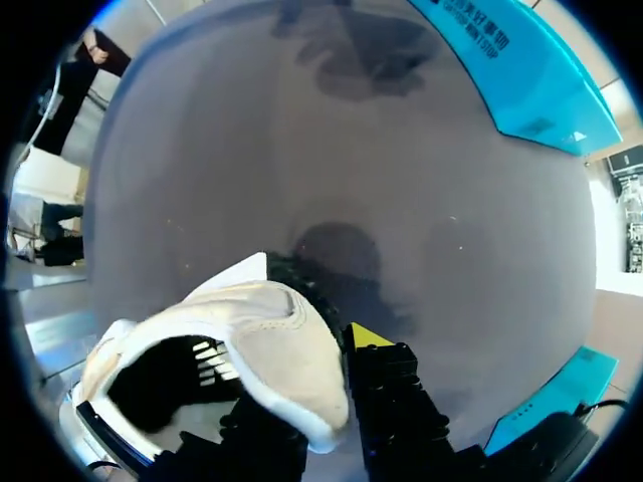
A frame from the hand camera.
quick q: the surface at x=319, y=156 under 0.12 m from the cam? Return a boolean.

false

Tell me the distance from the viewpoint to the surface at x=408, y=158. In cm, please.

It's 16.1 cm away.

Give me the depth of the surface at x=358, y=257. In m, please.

It's about 0.162 m away.

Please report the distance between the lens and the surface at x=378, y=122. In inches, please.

Roughly 6.3 in.

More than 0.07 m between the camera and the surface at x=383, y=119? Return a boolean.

true

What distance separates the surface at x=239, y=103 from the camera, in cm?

The camera is 16.0 cm from the surface at x=239, y=103.

